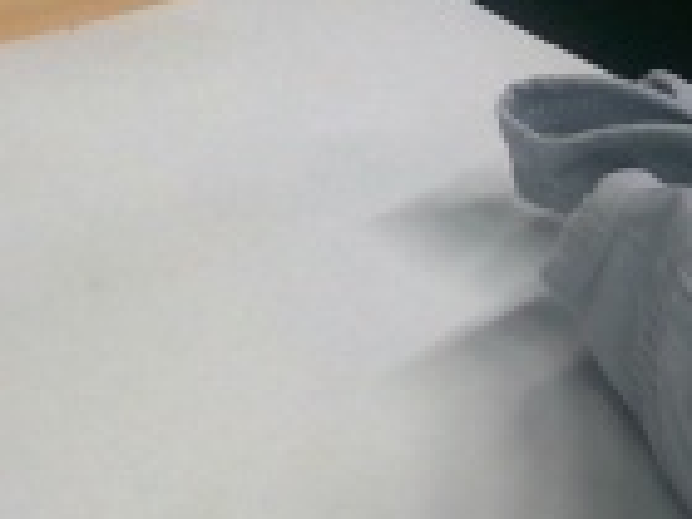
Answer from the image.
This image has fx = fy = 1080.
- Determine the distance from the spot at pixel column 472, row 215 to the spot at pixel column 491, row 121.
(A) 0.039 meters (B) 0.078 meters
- (B)
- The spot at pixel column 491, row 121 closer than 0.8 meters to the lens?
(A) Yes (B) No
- (A)
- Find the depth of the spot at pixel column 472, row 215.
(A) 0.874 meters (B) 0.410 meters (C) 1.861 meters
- (B)
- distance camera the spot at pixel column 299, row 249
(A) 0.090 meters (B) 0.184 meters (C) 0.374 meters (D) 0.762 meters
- (C)
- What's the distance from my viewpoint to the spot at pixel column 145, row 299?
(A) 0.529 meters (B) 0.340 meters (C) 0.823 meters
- (B)
